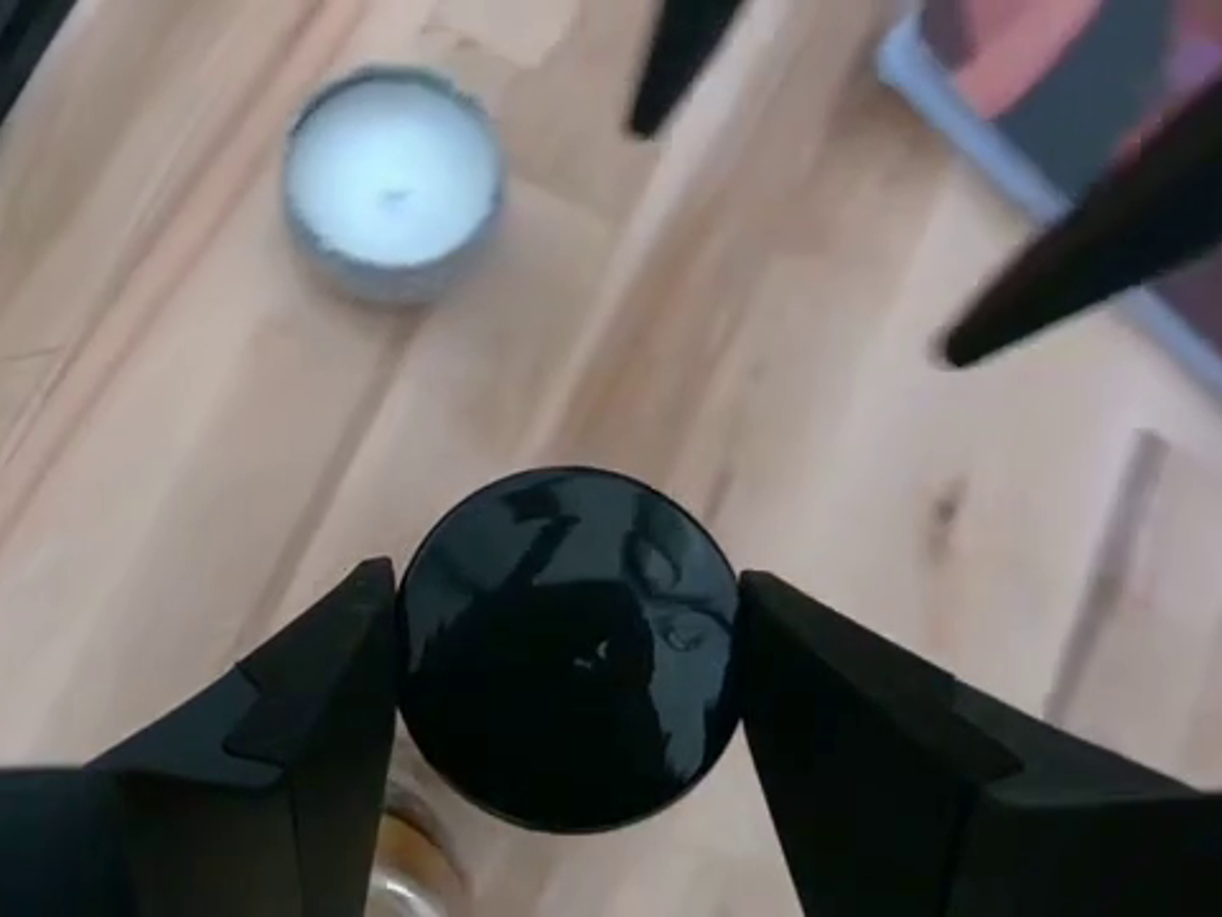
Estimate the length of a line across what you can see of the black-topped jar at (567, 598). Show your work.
Actual size ≈ 4.3 cm
Opposite edges: (567, 469), (567, 831)
Size in the image = 831 - 469 = 362 px
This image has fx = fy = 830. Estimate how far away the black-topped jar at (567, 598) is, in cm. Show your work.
Depth = focal length * actual size / size in the image = 830 * 4.3 / 362 = 9.9 cm
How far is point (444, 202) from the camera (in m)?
0.221
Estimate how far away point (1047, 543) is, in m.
0.257
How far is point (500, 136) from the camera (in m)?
0.259
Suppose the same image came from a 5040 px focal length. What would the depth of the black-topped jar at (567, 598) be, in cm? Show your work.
Depth = focal length * actual size / size in the image = 5040 * 4.3 / 362 = 59.9 cm
